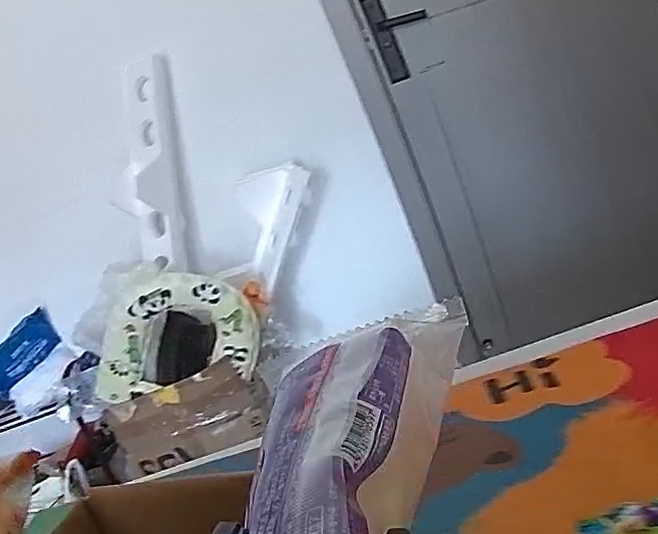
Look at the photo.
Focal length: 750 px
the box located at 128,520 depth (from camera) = 0.335m
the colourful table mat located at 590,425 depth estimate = 0.424m
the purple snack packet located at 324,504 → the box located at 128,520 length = 0.241m
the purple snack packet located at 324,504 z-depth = 0.128m
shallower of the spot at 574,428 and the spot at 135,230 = the spot at 574,428
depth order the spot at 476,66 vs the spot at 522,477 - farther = the spot at 476,66
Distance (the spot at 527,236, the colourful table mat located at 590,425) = 1.547m
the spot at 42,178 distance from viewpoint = 1.945m
